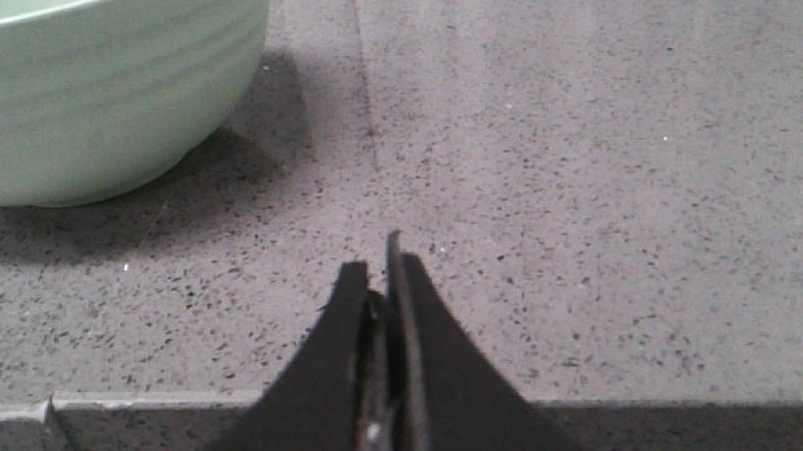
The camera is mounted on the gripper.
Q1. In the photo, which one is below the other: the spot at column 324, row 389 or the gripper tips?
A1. the spot at column 324, row 389

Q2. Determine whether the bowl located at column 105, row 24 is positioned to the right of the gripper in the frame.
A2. no

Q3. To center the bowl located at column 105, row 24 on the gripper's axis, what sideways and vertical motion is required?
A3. left: 8.6cm, then up: 2.9cm

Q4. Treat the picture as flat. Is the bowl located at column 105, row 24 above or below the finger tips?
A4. above

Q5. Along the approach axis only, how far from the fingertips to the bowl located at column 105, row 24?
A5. 10.5cm

